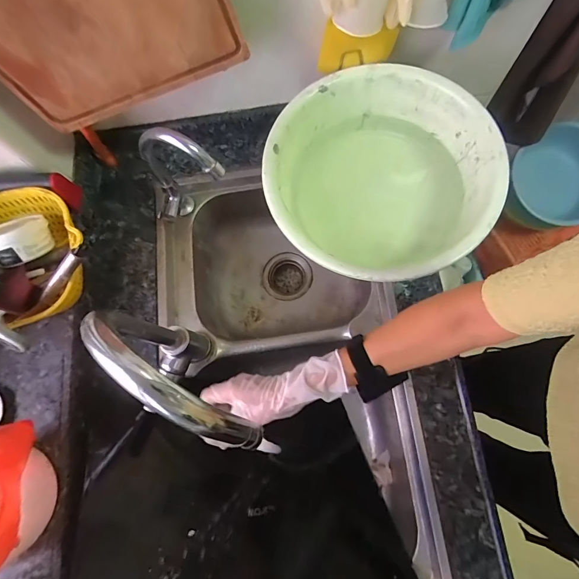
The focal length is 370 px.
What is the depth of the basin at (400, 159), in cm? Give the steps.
Endpoints: (260, 174), (509, 174)
Actual size ≈ 38.7 cm
Size in the image = 509 - 260 = 249 px
Distance = focal length · actual size / size in the image = 370 · 38.7 / 249 = 57.5 cm
